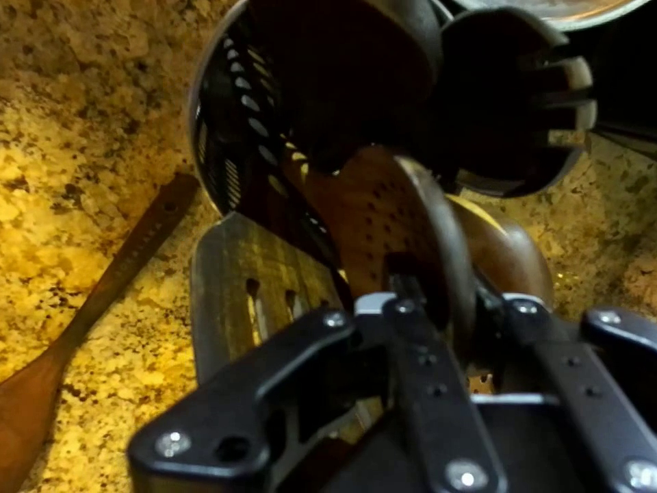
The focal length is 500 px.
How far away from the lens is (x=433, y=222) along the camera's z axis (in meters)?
0.14

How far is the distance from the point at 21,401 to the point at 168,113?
251 mm

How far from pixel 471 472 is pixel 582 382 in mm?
36

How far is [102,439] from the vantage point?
430 millimetres

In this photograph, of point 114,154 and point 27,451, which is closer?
point 114,154

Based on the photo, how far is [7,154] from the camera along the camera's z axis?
34.0 centimetres

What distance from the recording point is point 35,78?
12.91 inches

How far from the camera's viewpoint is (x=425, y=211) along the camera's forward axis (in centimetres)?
14.5

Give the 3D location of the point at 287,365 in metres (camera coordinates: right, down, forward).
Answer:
(-0.008, 0.024, 0.103)

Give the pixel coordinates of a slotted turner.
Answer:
(244, 274)

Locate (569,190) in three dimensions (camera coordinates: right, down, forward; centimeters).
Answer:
(21.5, -5.1, 44.3)

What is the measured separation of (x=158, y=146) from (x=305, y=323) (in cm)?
28.0

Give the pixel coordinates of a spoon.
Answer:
(373, 212)

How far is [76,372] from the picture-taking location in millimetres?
404

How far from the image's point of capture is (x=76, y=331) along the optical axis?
0.39m

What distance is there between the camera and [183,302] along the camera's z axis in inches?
15.86

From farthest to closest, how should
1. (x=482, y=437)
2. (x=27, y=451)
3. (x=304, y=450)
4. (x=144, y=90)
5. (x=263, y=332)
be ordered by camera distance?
(x=27, y=451) > (x=144, y=90) > (x=263, y=332) > (x=304, y=450) > (x=482, y=437)

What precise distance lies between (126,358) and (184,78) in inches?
8.82

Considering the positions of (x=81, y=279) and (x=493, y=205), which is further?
(x=493, y=205)
